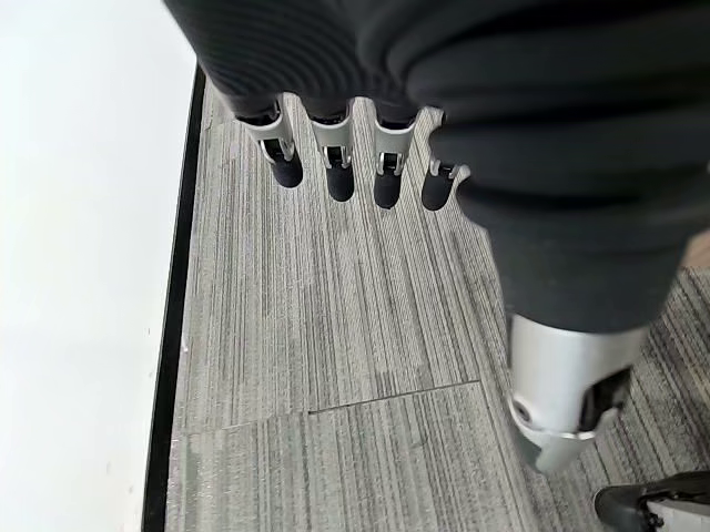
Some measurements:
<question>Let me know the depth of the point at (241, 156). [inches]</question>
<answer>36.5 in</answer>
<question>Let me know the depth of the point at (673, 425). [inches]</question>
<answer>15.6 in</answer>
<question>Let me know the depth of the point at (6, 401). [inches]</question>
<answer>19.6 in</answer>
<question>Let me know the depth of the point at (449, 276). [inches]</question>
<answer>22.4 in</answer>
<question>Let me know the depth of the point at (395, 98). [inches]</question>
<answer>3.1 in</answer>
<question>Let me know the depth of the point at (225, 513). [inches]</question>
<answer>22.9 in</answer>
